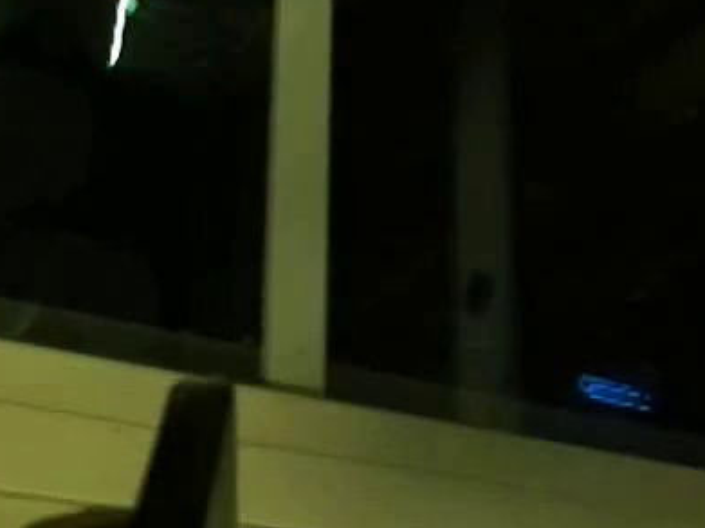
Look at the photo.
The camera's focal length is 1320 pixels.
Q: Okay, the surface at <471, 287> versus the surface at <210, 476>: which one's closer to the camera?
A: The surface at <210, 476>
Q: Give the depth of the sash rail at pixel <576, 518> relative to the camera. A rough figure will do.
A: 35 centimeters
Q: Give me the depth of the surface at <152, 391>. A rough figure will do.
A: 30 centimeters
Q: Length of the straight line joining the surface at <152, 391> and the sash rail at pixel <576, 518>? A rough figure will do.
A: 12 centimeters
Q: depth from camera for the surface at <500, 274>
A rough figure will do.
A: 38 centimeters
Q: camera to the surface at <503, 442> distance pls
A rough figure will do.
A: 34 centimeters
